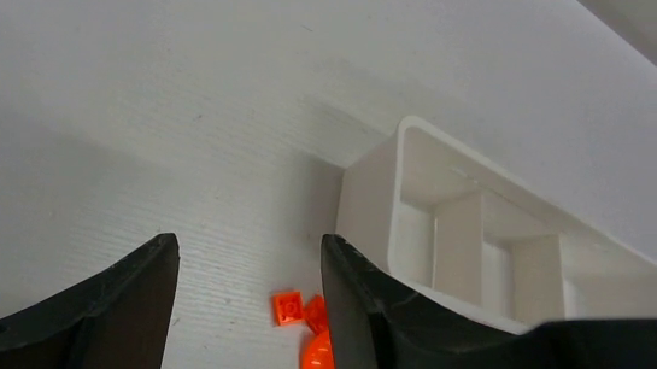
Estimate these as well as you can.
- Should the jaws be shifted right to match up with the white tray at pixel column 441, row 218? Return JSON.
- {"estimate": true}
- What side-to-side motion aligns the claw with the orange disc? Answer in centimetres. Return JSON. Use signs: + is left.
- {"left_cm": -2.9}
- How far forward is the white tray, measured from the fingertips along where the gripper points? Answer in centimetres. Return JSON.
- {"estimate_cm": 10.7}
